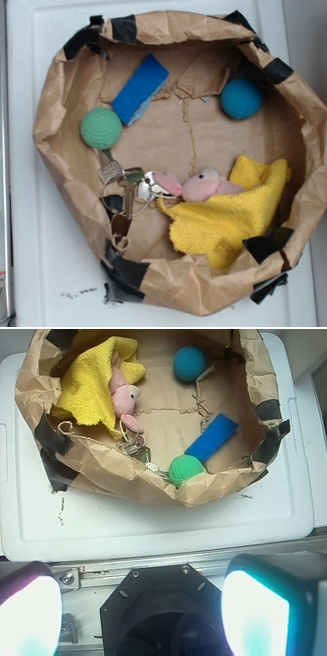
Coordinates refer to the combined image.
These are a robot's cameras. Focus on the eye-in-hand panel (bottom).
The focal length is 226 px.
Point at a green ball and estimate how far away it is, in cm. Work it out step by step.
Position in the image: (186, 470)
Edge pixels: (168, 478), (197, 459)
Apparent span = √((197 − 168)² + (478 − 459)²) = 35 px
Real span ≈ 4.0 cm
Depth = focal length × real span / apparent span = 226 × 4.0 / 35 = 25.8 cm
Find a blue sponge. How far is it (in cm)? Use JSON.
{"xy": [211, 437], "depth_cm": 27.5}
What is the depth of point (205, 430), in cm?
27.7
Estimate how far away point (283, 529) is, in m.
0.28
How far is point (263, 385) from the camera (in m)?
0.20
